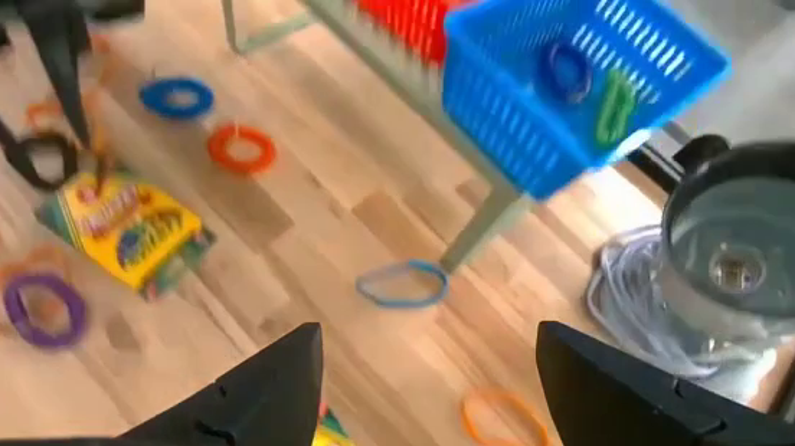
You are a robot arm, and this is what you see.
The range from the camera to the blue basket @ 532,130 is 23.9 cm.
For the fingers to line up with the blue basket @ 532,130, the hand should shift 6.0 cm to the right.
